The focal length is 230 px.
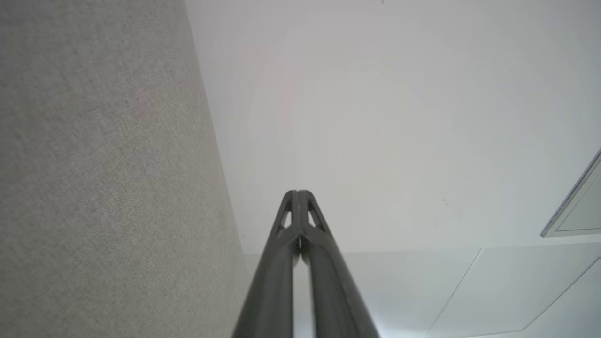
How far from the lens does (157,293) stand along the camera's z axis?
22.0 centimetres

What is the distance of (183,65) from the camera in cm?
29.6

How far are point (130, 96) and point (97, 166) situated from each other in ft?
0.22

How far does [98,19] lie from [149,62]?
0.06 meters

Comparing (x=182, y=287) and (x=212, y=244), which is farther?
(x=212, y=244)

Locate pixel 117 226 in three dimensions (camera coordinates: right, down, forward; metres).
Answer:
(-0.142, 0.053, 0.176)

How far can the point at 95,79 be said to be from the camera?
0.16 m

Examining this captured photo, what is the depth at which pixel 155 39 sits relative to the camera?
237mm

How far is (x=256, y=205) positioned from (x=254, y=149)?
0.20 m

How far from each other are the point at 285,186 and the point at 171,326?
0.45 meters

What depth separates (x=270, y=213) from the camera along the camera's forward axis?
73.7 cm

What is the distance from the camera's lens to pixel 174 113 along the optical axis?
10.44 inches

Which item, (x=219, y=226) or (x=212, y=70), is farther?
(x=212, y=70)

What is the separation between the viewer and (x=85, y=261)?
5.88 inches

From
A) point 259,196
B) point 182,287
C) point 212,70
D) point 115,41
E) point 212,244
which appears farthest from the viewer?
point 259,196

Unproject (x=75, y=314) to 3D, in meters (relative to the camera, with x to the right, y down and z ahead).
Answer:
(-0.146, 0.102, 0.141)

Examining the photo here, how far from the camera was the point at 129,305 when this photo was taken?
0.18m

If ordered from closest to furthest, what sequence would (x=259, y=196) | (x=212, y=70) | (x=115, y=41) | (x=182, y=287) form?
(x=115, y=41) → (x=182, y=287) → (x=212, y=70) → (x=259, y=196)

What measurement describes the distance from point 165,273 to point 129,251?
61 millimetres

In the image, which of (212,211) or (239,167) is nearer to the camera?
(212,211)

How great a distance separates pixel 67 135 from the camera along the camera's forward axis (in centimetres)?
14.0

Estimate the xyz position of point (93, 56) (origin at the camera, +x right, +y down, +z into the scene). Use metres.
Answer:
(-0.148, -0.074, 0.160)

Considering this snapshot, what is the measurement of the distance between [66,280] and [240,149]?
496mm
